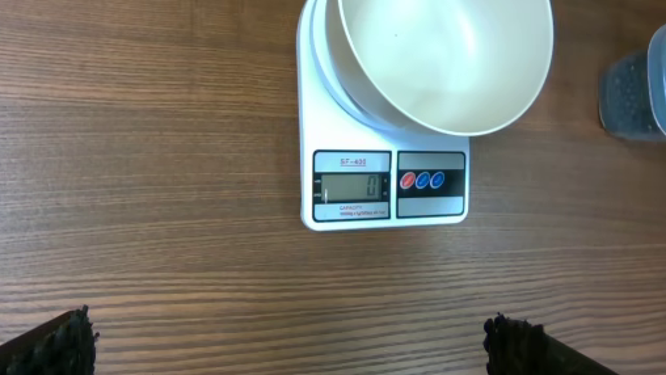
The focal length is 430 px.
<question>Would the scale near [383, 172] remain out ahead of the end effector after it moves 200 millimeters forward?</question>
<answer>yes</answer>
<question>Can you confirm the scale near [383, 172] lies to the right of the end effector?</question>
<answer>yes</answer>
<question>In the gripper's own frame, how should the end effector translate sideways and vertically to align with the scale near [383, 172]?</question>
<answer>66 millimeters to the right / 67 millimeters down</answer>
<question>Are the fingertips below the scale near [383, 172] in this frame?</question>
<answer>yes</answer>
